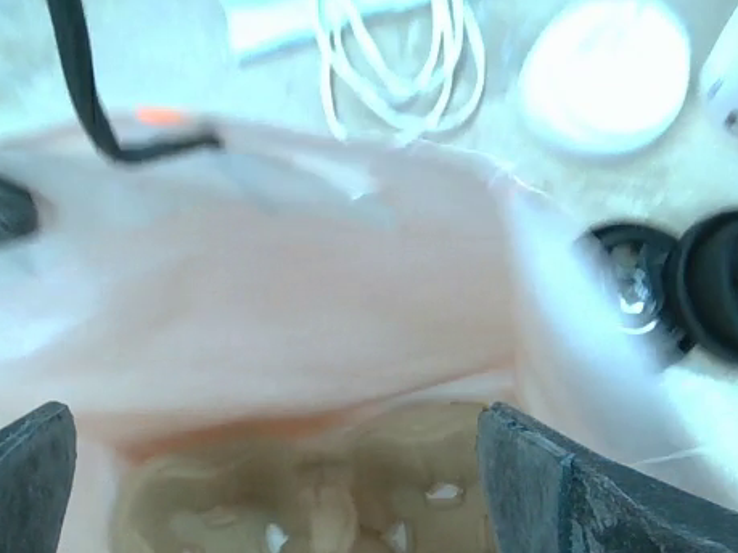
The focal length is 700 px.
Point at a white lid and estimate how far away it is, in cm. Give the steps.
Location: (603, 81)
Edges: (534, 46), (682, 101)
Size in the image = √((682 − 534)² + (101 − 46)²) = 158 px
True size ≈ 8.8 cm
Distance = focal length × true size ÷ size in the image = 700 × 8.8 ÷ 158 = 39.0 cm
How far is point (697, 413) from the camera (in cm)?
38.8
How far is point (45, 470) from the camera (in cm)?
13.0
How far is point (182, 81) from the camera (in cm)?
47.0
